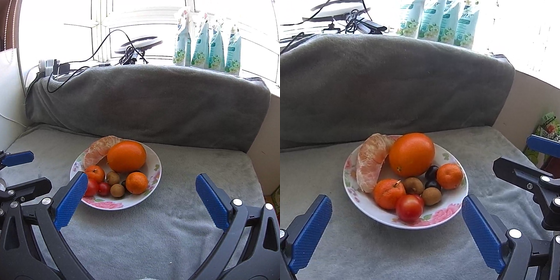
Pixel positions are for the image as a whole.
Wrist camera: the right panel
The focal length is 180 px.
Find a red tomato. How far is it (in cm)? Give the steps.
Location: (410, 208)
Edges: (396, 204), (422, 212)
Span in the image = √((422 - 396)² + (212 - 204)²) = 27 px
Real span ≈ 3.1 cm
Depth = focal length × real span / span in the image = 180 × 3.1 / 27 = 20.7 cm
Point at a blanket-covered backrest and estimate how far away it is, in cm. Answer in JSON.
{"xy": [348, 93], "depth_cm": 27.1}
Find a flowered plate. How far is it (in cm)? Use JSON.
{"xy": [441, 216], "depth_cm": 20.2}
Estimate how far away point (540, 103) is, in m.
0.517
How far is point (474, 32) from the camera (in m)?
0.438
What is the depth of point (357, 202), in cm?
20.3
